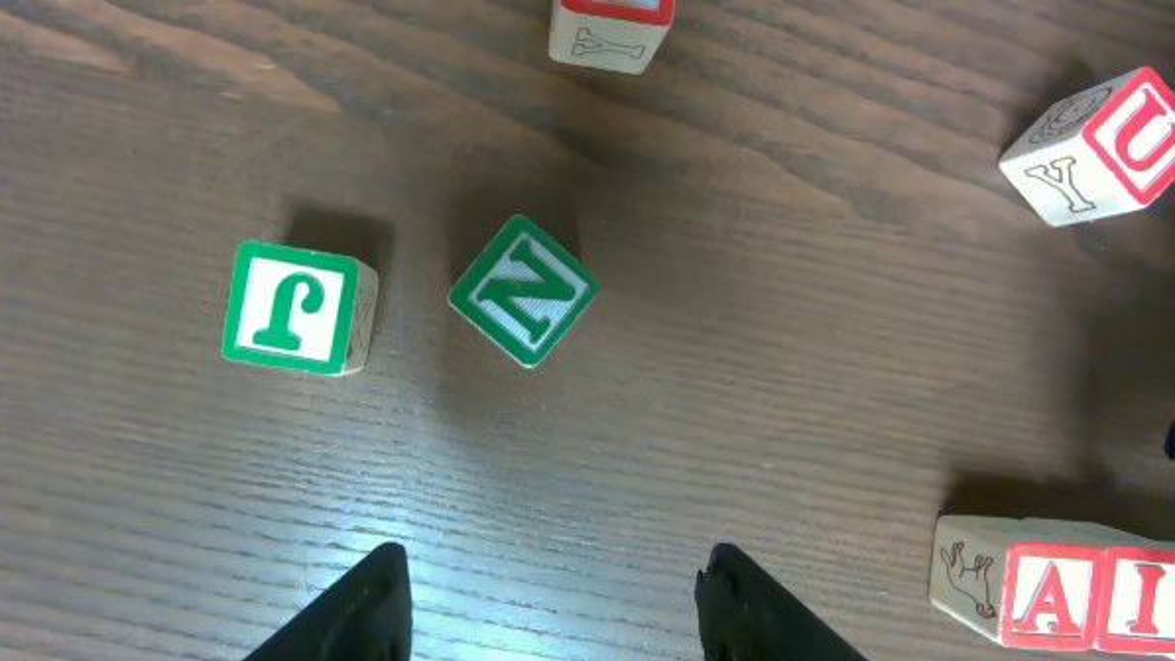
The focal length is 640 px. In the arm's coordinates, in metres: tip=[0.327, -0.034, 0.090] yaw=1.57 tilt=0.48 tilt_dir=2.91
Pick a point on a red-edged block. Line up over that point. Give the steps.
Red-edged block: pixel (1138, 579)
Going straight down, the gripper lands at: (508, 468)
Gap right in the picture ≈ 0.179 m
Gap up in the picture ≈ -0.028 m
Picture right, in the arm's axes = (cos(yaw), sin(yaw)) = (cos(1.57), sin(1.57)) = (0.001, 1.000)
Picture up, in the arm's axes = (-sin(yaw), cos(yaw)) = (-1.000, 0.001)
Move = gap right · picture right + gap up · picture up = 0.179 · (0.001, 1.000) + (-0.028) · (-1.000, 0.001) = (0.028, 0.179) m
Target = tip + move = (0.327, -0.034) + (0.028, 0.179) = (0.355, 0.145) m
Distance to move = √(0.028² + 0.179²) = 0.181 m
Lined up already (within 0.02 m)? 0.181 ≥ 0.02, so no
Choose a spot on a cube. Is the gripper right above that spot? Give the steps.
Cube: pixel (1089, 160)
Going straight down, the gripper lands at: (508, 468)
Gap right in the picture ≈ 0.163 m
Gap up in the picture ≈ 0.092 m
Picture right, in the arm's axes = (cos(yaw), sin(yaw)) = (cos(1.57), sin(1.57)) = (0.001, 1.000)
Picture up, in the arm's axes = (-sin(yaw), cos(yaw)) = (-1.000, 0.001)
Move = gap right · picture right + gap up · picture up = 0.163 · (0.001, 1.000) + 0.092 · (-1.000, 0.001) = (-0.092, 0.163) m
Target = tip + move = (0.327, -0.034) + (-0.092, 0.163) = (0.235, 0.129) m
Distance to move = √((-0.092)² + 0.163²) = 0.187 m
Lined up (within 0.02 m)? 0.187 ≥ 0.02, so no
